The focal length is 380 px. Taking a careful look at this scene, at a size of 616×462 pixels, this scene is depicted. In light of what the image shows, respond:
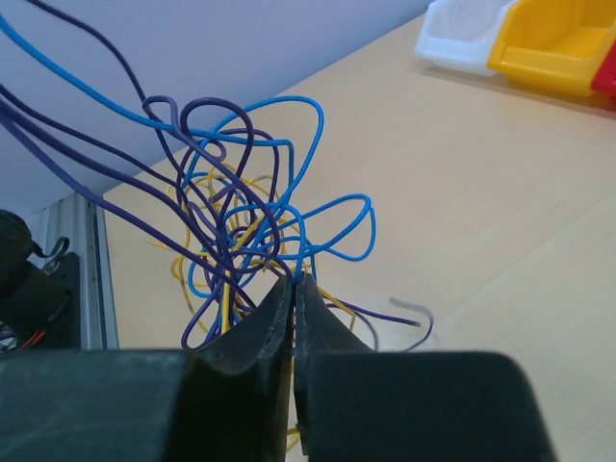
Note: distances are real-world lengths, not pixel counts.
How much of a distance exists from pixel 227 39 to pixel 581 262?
59.6cm

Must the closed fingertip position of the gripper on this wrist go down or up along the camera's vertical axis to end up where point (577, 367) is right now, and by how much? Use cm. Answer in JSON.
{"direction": "down", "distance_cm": 6.3}

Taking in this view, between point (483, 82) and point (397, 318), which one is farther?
point (483, 82)

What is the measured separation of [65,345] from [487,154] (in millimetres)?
478

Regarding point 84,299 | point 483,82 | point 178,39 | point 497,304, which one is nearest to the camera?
point 497,304

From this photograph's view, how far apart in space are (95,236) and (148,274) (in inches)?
6.23

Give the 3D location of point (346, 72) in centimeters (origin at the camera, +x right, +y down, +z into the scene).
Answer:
(6.1, -27.1, 63.8)

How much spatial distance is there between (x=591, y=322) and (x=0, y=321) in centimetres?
53.1

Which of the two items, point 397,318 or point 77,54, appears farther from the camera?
point 77,54

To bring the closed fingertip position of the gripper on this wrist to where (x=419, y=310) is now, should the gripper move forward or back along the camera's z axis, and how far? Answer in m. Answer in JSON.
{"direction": "forward", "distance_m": 0.145}

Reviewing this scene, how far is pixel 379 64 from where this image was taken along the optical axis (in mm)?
617

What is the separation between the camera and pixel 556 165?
35.1cm

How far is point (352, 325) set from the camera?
0.30 metres

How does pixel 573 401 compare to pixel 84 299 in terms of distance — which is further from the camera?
pixel 84 299

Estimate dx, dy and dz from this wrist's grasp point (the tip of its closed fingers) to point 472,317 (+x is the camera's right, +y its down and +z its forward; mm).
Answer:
(124, 42, 128)

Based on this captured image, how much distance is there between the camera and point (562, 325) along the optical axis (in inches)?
9.92

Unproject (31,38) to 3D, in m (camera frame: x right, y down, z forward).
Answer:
(-0.384, -0.269, 0.519)

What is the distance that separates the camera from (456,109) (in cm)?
46.3

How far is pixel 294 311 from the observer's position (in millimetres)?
107

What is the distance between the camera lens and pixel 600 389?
0.22m

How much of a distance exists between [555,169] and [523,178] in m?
0.03

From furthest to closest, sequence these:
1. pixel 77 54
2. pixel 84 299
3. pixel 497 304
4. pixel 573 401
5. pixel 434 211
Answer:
pixel 77 54
pixel 84 299
pixel 434 211
pixel 497 304
pixel 573 401

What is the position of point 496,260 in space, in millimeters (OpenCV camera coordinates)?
(149, 21, 303)

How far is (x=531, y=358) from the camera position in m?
0.24

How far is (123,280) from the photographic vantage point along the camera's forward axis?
44.0 cm

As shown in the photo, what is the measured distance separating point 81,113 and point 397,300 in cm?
57.0

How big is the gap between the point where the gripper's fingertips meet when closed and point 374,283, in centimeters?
18.8
